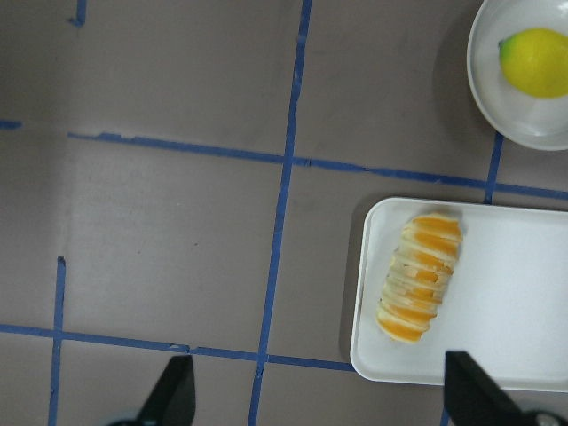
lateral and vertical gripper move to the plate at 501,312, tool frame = right: 25 cm; down: 10 cm
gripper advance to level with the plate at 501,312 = 33 cm
